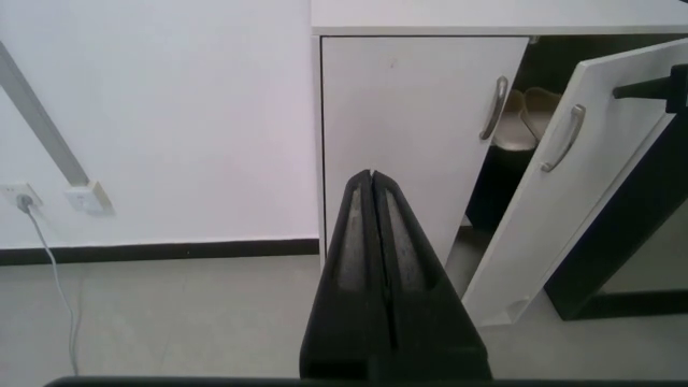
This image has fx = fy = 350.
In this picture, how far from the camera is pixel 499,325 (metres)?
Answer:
Looks like 0.950 metres.
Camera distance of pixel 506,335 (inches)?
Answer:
36.7 inches or so.
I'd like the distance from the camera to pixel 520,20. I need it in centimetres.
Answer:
Close to 39.0 centimetres.
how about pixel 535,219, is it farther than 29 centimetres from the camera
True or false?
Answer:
true
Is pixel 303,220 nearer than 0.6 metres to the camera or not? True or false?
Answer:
false
